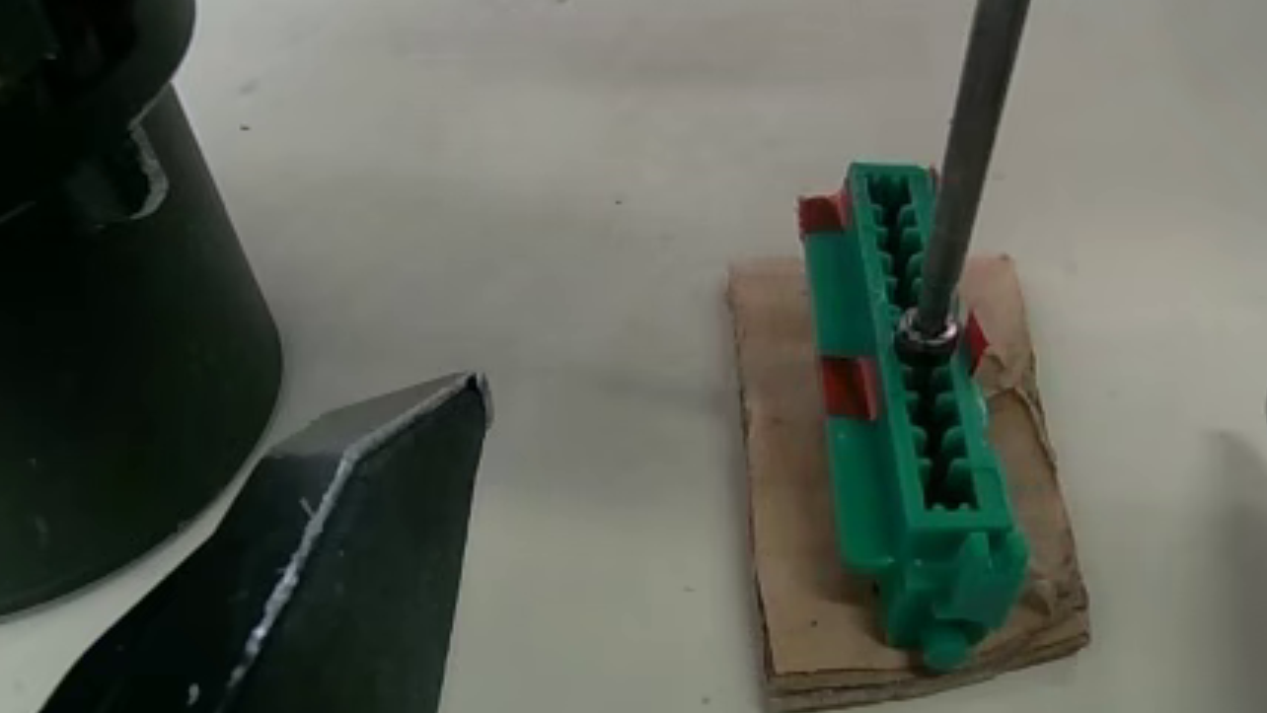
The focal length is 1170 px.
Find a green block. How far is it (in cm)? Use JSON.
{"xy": [922, 498], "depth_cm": 8.8}
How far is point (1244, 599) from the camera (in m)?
0.097
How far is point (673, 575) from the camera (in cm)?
9.7
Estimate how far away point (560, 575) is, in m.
0.097
